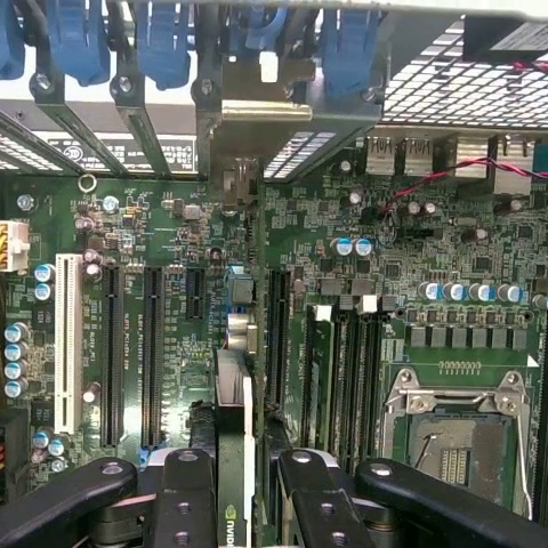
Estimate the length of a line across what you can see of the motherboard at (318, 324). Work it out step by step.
Physical size ≈ 27.2 cm
Opposite edges: (9, 305), (544, 338)
Size in pixels = sqrt((544 - 9)^2 + (338 - 305)^2) = 536 px
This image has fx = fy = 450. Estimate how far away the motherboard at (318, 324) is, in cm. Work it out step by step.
Distance = focal length * physical size / size in pixels = 450 * 27.2 / 536 = 22.8 cm
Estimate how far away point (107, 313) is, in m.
0.22
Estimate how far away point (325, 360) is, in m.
0.23
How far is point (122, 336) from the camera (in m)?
0.22
